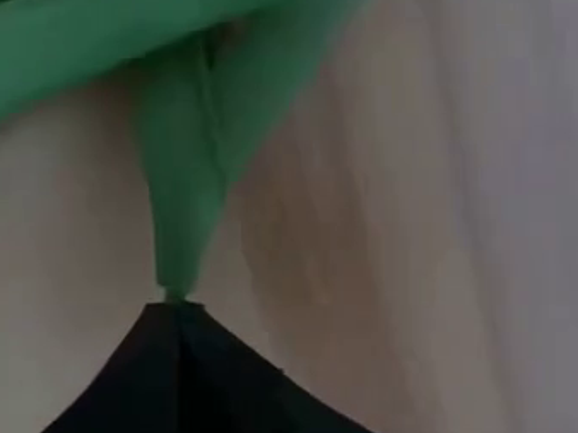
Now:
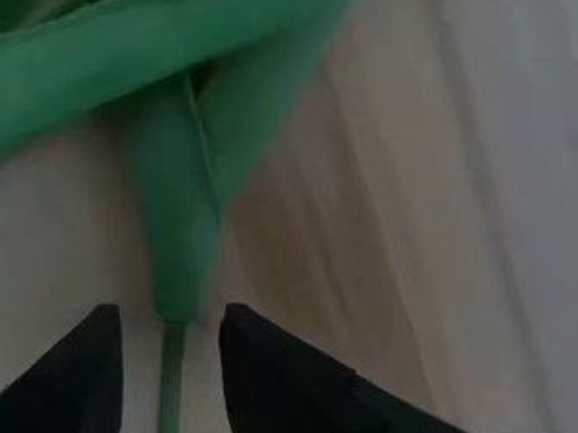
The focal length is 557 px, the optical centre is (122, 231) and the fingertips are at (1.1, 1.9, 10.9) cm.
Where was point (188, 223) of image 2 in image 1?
[194, 193]
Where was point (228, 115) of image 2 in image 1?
[237, 90]
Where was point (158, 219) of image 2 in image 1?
[167, 187]
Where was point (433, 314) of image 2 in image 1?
[409, 305]
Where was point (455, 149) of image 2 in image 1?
[444, 147]
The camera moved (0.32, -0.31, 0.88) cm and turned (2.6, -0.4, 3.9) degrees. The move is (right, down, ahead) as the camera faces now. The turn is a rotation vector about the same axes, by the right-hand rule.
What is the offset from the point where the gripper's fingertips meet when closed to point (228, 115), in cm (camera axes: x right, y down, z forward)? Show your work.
Match in image 1: (237, 90)
Lens distortion: small
With the camera's turn undone = (237, 90) rotated by (-2.6, 0.4, -3.9) degrees = (231, 109)
Disparity in y = 109 - 115 = -6 px, too small to triangulate
Depth ≈ 10.4 cm
Right of the camera = (x - centre x) × depth / focal length = (228 - 122) × 10.4 / 557 = 2.0 cm
Down from the camera = (y - centre y) × depth / focal length = (115 - 231) × 10.4 / 557 = -2.2 cm
From the fingertips = (right, down, depth) - fingertips = (2.0, -2.2, 10.4) - (1.1, 1.9, 10.9) = (0.9, -4.1, -0.5) cm
If I closed now, would that point be between the fingertips? no
